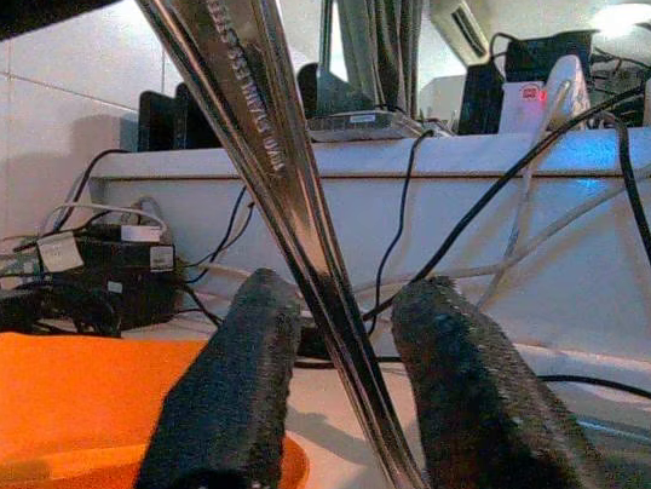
**please estimate depth for the long shiny steel utensil handle @ (281, 171)
Report lengths in m. Leave out the unit.**
0.081

**Does the point at (73, 235) sit beyond the 0.3 metres mark from the camera? (yes/no)**
Yes.

**Need depth of the point at (208, 24) from the camera. Report lengths in m. Leave out the unit.**
0.077

**Order the point at (79, 216) and the point at (398, 249) by distance to the camera: which is closest?**
point at (398, 249)

**Depth difference? the point at (59, 253) vs. the point at (559, 203). Report lengths in m. Leave out the unit.**
0.142

